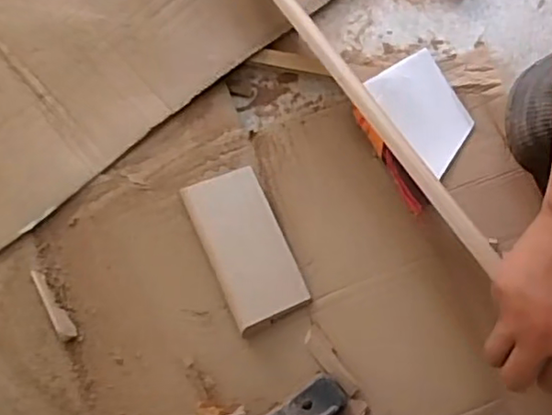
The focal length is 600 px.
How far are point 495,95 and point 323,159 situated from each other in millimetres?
171

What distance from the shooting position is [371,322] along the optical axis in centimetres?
51.9

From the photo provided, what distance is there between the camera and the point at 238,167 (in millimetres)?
577

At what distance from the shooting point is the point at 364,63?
58.7 cm

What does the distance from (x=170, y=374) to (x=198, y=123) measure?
0.23 m

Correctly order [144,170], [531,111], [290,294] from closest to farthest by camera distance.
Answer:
1. [531,111]
2. [290,294]
3. [144,170]

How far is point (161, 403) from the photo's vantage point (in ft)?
1.76

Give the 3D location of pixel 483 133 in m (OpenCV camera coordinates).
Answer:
(0.193, -0.069, 0.543)

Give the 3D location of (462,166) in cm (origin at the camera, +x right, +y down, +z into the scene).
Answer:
(17.3, -3.8, 54.1)

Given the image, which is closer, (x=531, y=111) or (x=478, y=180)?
(x=531, y=111)

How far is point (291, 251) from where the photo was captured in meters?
0.54

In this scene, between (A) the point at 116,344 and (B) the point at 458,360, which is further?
(A) the point at 116,344

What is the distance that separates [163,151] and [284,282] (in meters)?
0.17

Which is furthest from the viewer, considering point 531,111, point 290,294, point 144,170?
point 144,170

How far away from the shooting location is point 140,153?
1.929ft

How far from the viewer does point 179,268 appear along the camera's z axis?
0.56 meters

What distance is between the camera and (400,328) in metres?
0.51

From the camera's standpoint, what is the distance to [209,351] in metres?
0.54

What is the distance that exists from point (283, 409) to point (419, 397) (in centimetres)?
11.5

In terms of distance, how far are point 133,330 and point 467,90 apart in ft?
1.23

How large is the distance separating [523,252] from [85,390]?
0.39 metres

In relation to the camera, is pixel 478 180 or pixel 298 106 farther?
pixel 298 106

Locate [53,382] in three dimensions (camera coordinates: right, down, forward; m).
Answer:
(-0.188, 0.152, 0.551)
